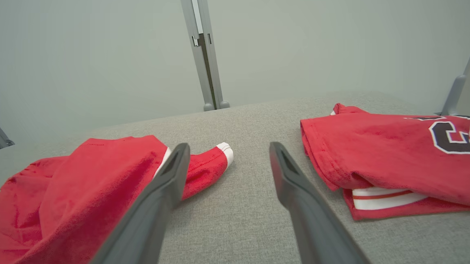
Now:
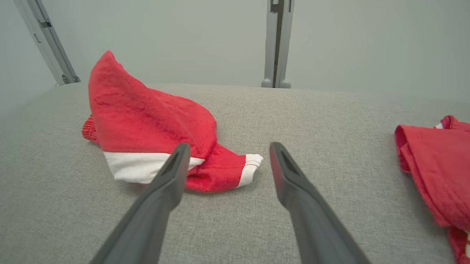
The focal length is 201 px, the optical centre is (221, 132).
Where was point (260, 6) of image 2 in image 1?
[184, 42]
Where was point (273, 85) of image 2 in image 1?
[214, 107]
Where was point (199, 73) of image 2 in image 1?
[142, 111]
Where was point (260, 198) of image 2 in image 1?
[194, 210]
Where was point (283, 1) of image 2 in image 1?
[203, 35]
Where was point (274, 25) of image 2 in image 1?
[201, 56]
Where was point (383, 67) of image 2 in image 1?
[298, 74]
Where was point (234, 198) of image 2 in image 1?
[171, 217]
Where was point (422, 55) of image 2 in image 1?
[324, 59]
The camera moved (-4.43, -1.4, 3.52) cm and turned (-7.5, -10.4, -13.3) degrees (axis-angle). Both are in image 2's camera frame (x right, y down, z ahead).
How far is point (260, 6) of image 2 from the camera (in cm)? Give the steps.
In image 1: (184, 42)
Lens distortion: small
With the camera's turn undone = (184, 42) rotated by (7.5, 10.4, 13.3) degrees = (245, 7)
Parallax in x = 245 - 260 = -15 px
Pixels from centre = 245 - 221 = 24 px
Depth = (focal length * move right - pixels from centre * move ahead) / parallax = (201 * (-4.43) - 24 * 3.52) / (-15) = (-890.43 - 84.48) / (-15) = -974.91 / (-15) = 65.0 cm
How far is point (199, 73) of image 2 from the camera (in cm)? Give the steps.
In image 1: (142, 111)
Lens distortion: small
With the camera's turn undone = (142, 111) rotated by (7.5, 10.4, 13.3) degrees = (190, 73)
Parallax in x = 190 - 199 = -9 px, too small to triangulate
Estimated depth: about 85.6 cm
